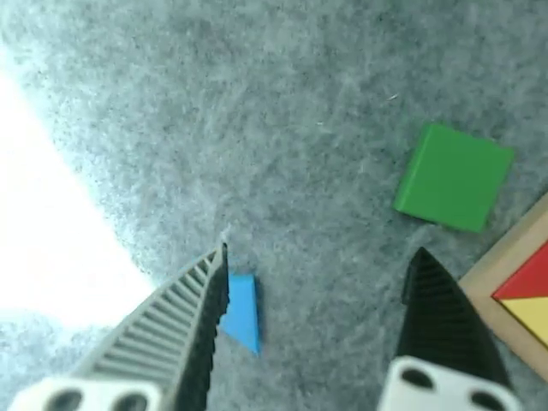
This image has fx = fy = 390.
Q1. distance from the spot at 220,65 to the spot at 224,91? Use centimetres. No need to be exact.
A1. About 1cm

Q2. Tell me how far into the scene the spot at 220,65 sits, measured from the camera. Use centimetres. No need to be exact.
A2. About 15cm

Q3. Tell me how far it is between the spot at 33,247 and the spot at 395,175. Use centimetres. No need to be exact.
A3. About 15cm

